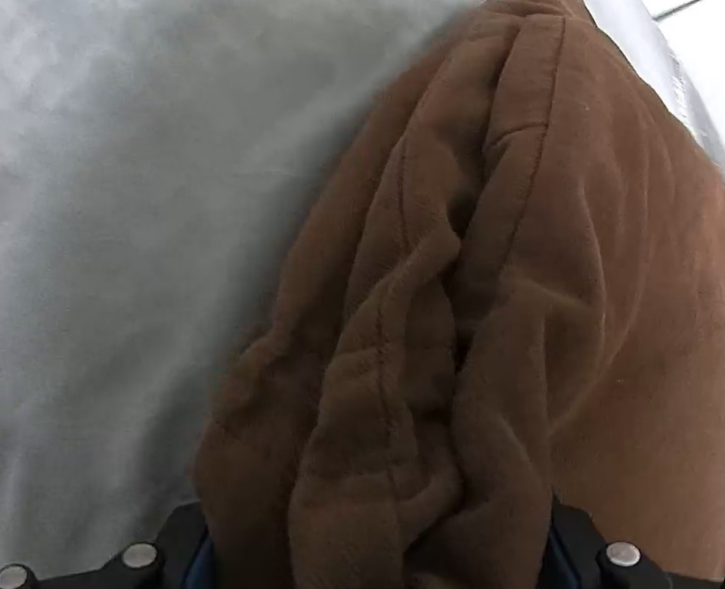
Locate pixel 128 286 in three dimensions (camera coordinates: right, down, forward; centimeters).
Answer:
(-6.0, -0.4, 11.0)

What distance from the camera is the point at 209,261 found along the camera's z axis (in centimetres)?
12.5

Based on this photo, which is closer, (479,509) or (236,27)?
(479,509)

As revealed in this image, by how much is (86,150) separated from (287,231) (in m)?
0.066

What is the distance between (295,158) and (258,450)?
9.7cm

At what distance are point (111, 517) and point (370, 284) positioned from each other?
8.4 centimetres

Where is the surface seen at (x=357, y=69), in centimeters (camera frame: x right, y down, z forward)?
(-0.2, -9.3, 17.6)

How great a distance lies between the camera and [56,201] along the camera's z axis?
10.2 centimetres

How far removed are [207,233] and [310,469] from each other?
75 mm

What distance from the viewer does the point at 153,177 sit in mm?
120

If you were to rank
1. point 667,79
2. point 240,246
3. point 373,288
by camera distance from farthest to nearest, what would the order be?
point 667,79
point 240,246
point 373,288

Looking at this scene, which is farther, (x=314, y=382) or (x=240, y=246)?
(x=240, y=246)

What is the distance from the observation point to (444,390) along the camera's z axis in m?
0.089

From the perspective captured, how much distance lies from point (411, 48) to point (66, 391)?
0.200 m

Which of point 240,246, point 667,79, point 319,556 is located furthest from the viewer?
point 667,79

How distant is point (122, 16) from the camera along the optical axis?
0.393ft

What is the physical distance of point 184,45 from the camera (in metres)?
0.132

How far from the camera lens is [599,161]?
116mm

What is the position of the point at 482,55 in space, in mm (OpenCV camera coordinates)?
(37, -77, 131)

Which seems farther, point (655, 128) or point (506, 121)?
point (655, 128)

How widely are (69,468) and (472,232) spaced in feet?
0.361

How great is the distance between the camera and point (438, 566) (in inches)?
2.91

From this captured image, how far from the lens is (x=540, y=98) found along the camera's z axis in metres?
0.117
